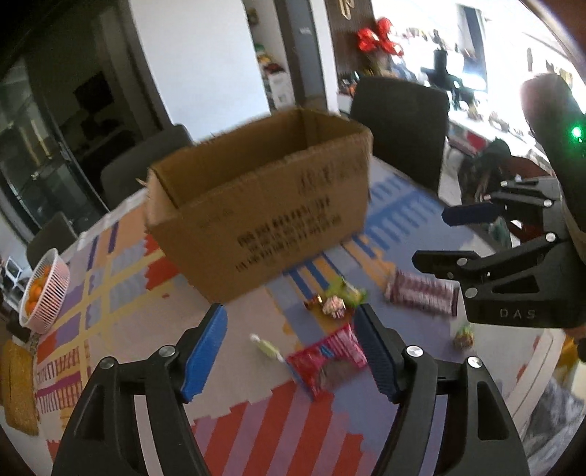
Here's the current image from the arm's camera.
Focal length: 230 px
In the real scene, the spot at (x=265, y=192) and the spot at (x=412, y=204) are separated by 10 inches, point to point.
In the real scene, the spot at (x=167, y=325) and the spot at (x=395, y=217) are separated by 15 inches, point to point.
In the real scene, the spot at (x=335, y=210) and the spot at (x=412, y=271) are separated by 5 inches, point to point.
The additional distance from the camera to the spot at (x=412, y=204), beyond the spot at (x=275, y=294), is 2 inches.
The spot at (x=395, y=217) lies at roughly 13 inches from the camera.
